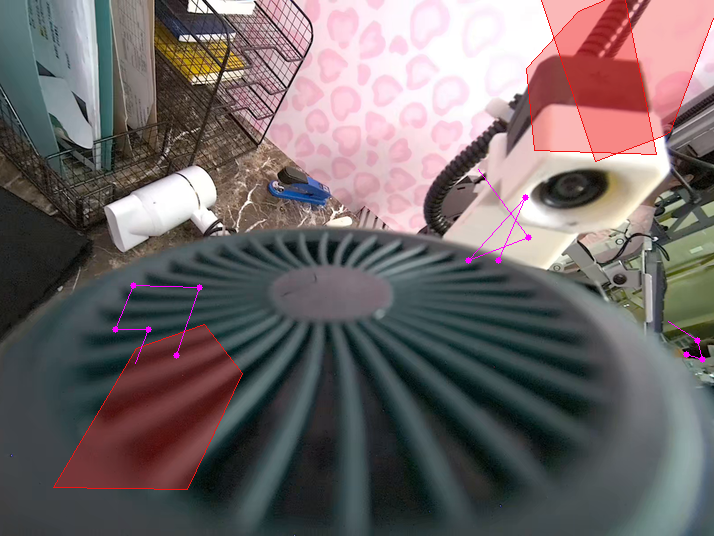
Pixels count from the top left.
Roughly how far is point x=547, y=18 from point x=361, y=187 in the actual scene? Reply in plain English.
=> Looks like 457 mm.
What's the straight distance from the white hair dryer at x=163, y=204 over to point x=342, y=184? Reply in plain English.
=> Straight line: 507 mm.
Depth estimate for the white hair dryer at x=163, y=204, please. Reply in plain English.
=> Depth: 394 mm.
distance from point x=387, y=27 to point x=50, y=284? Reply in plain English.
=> Best guess: 680 mm.
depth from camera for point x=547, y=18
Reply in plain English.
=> Approximately 552 mm.
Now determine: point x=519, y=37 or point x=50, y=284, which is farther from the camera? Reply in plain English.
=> Farther: point x=519, y=37
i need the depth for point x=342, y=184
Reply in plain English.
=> Estimated at 826 mm.
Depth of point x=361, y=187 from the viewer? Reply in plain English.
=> Around 822 mm.
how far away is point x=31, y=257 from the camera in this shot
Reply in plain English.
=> Depth: 313 mm.
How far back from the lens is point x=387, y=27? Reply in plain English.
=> 593 mm or so.
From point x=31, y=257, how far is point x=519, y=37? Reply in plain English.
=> Roughly 814 mm.
